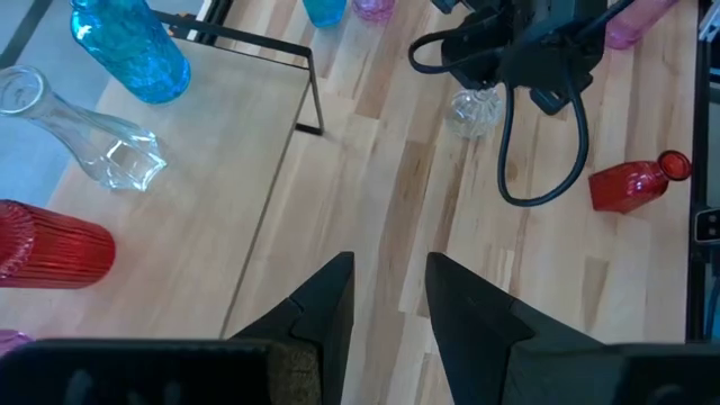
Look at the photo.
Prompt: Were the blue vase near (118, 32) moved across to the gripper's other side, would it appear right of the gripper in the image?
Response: Yes.

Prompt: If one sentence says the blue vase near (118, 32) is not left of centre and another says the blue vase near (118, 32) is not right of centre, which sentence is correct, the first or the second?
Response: The second.

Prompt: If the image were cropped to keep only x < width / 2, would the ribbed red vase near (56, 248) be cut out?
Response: No.

